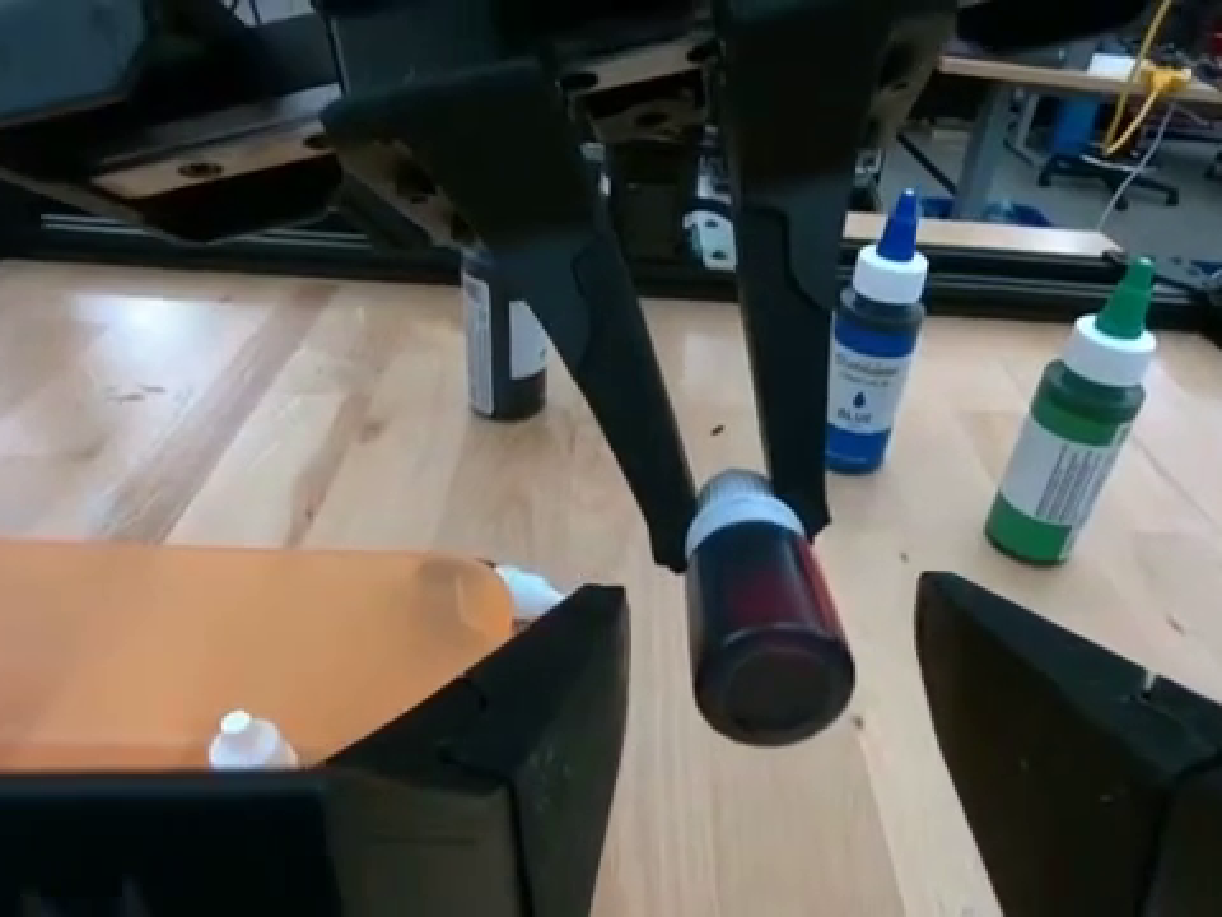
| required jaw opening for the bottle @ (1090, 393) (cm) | 3.3 |
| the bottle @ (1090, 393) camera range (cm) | 27.8 |
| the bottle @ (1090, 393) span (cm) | 11.6 |
